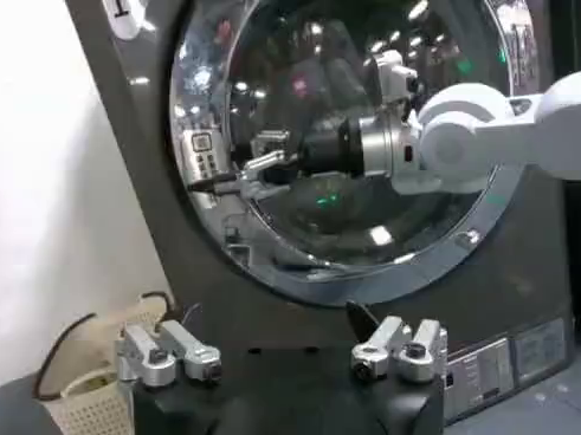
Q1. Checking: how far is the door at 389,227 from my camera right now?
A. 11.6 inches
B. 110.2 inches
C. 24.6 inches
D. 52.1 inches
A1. C. 24.6 inches

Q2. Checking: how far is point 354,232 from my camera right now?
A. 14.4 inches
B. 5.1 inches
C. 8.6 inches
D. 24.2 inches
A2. D. 24.2 inches

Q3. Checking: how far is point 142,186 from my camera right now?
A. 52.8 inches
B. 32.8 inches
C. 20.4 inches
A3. C. 20.4 inches

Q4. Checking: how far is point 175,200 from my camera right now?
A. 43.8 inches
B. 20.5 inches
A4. B. 20.5 inches

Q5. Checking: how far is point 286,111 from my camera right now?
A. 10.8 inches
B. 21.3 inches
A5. B. 21.3 inches

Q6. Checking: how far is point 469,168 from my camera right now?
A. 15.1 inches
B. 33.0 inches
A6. A. 15.1 inches

